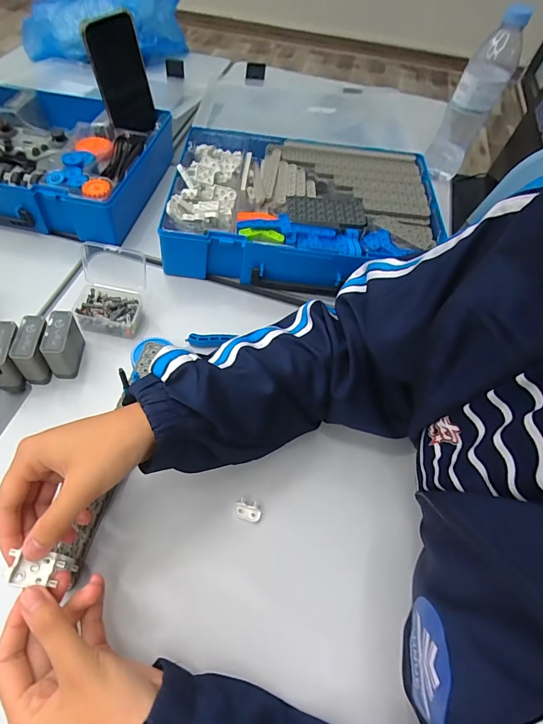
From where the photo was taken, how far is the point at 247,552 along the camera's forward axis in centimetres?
32.3

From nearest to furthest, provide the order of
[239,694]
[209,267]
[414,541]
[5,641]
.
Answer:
1. [5,641]
2. [239,694]
3. [414,541]
4. [209,267]

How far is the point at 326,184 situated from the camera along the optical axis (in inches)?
22.32

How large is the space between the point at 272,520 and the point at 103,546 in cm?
15.5

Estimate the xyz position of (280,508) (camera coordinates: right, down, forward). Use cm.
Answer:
(0.5, 14.1, 34.6)

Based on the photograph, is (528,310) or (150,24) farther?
(150,24)

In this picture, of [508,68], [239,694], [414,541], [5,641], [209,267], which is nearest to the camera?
[5,641]

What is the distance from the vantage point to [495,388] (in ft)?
0.791

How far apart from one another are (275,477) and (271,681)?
0.161 metres

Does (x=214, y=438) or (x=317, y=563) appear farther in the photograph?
(x=317, y=563)

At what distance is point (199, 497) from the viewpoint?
338mm

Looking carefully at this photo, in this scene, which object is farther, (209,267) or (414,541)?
(209,267)

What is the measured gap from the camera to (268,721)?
0.223 m

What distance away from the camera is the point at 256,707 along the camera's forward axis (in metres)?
0.230

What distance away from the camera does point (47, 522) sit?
220 millimetres

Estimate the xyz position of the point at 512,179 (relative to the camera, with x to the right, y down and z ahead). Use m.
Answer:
(0.447, -0.339, 0.831)

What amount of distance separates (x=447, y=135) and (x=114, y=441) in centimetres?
72.5

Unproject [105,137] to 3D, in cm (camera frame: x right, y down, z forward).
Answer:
(-26.1, -34.1, 57.8)

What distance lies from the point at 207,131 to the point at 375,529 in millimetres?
590

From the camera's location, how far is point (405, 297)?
1.058 ft

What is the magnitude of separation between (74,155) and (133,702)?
2.003 feet

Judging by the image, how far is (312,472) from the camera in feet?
1.213

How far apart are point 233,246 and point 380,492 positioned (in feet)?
1.052
